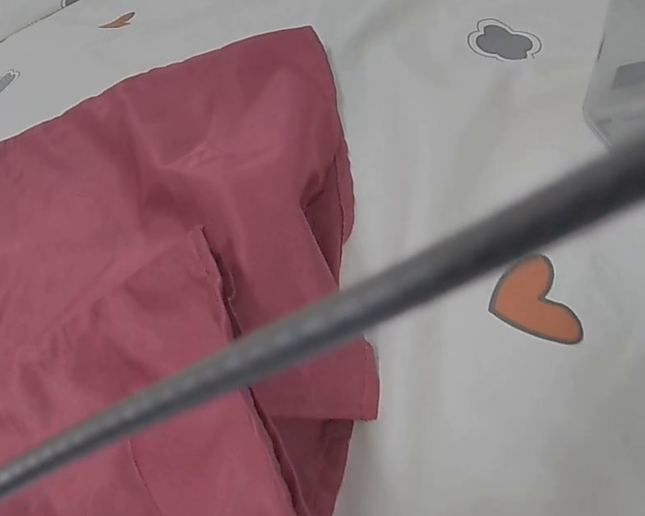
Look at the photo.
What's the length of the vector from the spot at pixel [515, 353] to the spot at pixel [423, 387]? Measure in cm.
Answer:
It's about 3.9 centimeters.
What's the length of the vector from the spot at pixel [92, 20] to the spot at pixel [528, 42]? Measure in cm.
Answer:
It's about 39.2 centimeters.
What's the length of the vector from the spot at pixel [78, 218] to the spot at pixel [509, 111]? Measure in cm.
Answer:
It's about 24.9 centimeters.
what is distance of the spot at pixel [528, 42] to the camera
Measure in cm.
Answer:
It's 25.8 centimeters away.
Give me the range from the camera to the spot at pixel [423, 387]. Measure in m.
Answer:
The spot at pixel [423, 387] sits about 0.156 meters away.
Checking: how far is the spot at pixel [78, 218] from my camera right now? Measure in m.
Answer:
Maybe 0.224 meters.
